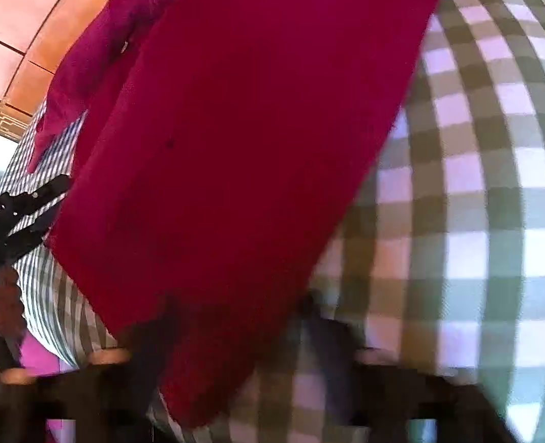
Estimate the distance between the camera and the surface at (x=369, y=94).
I'd say 17 cm.

What depth does the camera see the surface at (x=422, y=356) at?
The depth is 12 cm.

Distance between the surface at (x=69, y=0) and the surface at (x=446, y=258) please
Close to 88 cm.

Which is the closer of the two, the surface at (x=379, y=164) or the surface at (x=69, y=0)?
The surface at (x=379, y=164) is closer to the camera.

Does the surface at (x=446, y=258) appear closer to the camera than the surface at (x=375, y=164) in this picture? (yes/no)
yes

Is the surface at (x=476, y=327) less than 20 cm away from where the picture was taken? (yes/no)
yes

What's the 3D distance the surface at (x=379, y=164) to the surface at (x=422, y=356)?
~10 cm

